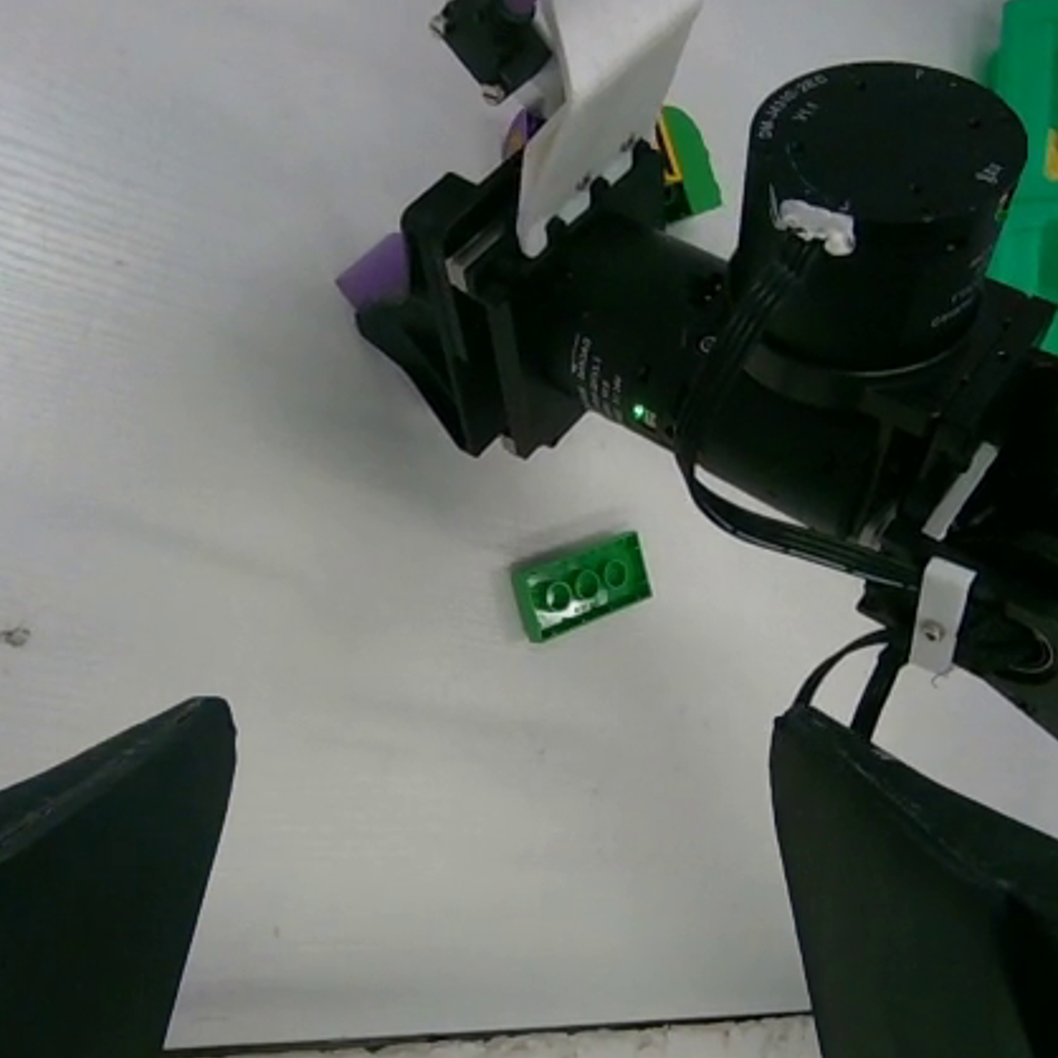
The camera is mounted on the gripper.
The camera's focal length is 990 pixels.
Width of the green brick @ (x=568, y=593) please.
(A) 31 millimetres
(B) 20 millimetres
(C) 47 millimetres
(A)
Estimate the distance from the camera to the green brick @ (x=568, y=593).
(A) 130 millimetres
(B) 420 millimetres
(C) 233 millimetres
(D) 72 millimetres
(B)
